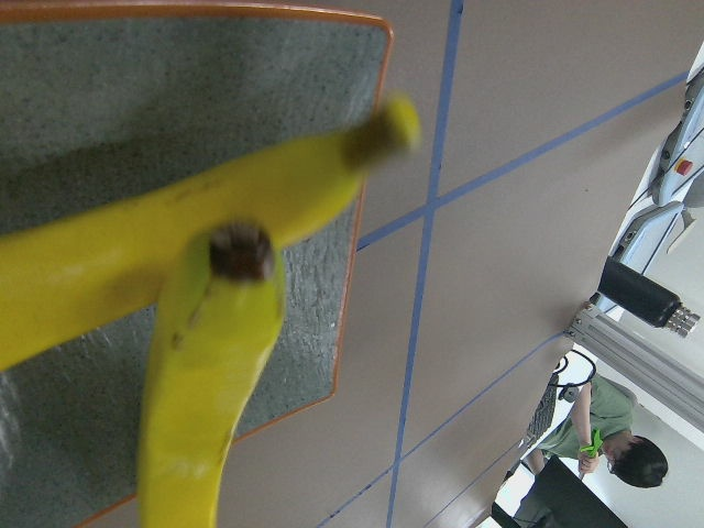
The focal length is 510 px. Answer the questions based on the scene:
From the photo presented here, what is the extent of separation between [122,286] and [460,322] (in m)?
0.413

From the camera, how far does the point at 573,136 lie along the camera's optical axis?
1.506 feet

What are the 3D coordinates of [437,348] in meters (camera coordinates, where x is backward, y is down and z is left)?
(-0.526, 0.085, -0.088)

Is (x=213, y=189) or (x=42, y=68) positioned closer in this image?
(x=42, y=68)

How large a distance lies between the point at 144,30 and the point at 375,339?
1.065 ft

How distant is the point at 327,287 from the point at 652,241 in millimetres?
1207

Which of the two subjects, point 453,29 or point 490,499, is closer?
point 453,29

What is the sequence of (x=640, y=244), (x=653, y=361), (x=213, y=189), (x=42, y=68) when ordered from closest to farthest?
1. (x=42, y=68)
2. (x=213, y=189)
3. (x=653, y=361)
4. (x=640, y=244)

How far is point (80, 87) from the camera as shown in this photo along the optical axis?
144 mm

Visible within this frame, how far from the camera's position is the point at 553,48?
36.4 cm

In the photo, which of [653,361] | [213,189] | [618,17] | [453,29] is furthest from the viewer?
[653,361]

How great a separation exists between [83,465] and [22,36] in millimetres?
185

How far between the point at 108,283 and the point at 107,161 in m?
0.041

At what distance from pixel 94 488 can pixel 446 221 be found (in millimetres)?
288

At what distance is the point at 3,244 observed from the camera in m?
0.145

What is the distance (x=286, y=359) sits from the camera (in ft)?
0.888

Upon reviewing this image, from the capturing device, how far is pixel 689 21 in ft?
1.582

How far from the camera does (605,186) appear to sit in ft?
1.897

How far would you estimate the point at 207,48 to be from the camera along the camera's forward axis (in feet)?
0.512

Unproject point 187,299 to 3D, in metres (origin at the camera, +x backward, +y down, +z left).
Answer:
(-0.148, 0.010, 0.048)

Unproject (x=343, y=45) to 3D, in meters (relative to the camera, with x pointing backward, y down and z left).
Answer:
(-0.174, -0.075, 0.003)

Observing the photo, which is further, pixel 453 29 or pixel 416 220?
pixel 416 220

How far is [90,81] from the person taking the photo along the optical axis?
0.475ft
